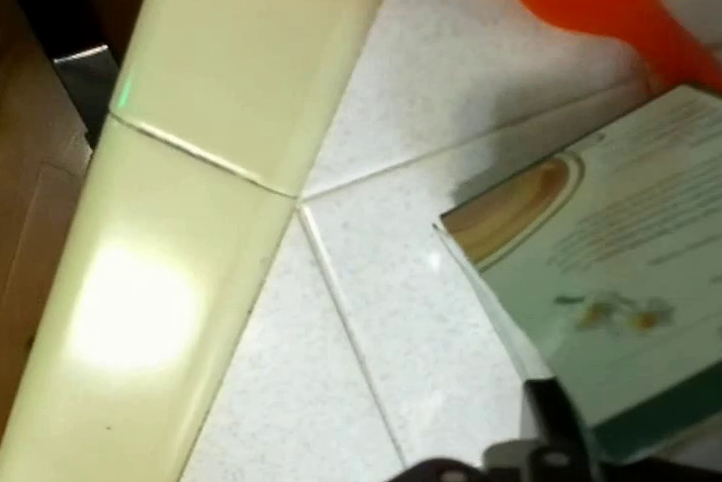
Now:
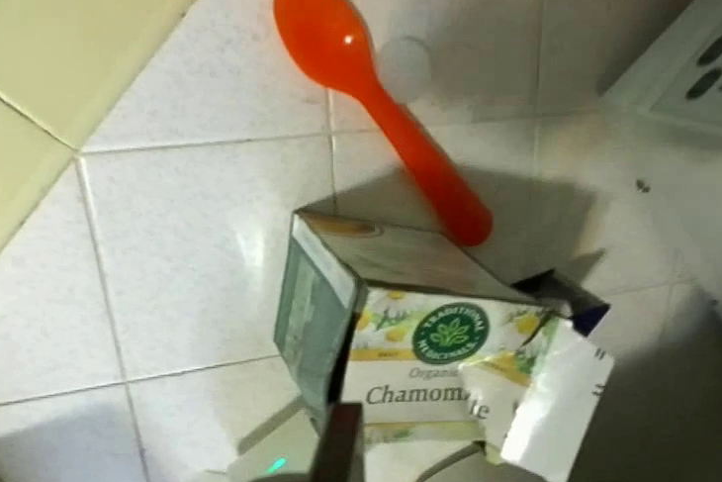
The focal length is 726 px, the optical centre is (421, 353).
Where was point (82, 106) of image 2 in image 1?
[290, 134]
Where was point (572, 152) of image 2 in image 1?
out of view
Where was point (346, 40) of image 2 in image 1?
out of view
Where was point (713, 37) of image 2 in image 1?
out of view
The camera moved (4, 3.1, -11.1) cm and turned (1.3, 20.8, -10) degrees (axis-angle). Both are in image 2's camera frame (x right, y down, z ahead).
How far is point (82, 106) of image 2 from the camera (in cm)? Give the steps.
Same point in image 1: (290, 134)
Lens distortion: small
With the camera's turn undone = (290, 134) rotated by (-1.3, -20.8, 10) degrees = (36, 77)
Disparity in x = 36 - 82 = -46 px
Pixels from centre = 36 - 421 = -385 px
Depth = (focal length * move right - pixels from centre * move ahead) / disparity = (726 * 4 - (-385) * (-11.1)) / (-46) = (2904 - 4273.5) / (-46) = -1369.5 / (-46) = 29.8 cm
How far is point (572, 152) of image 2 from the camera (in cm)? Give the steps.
Same point in image 1: out of view, so can't triangulate
Depth by eye: about 38.8 cm
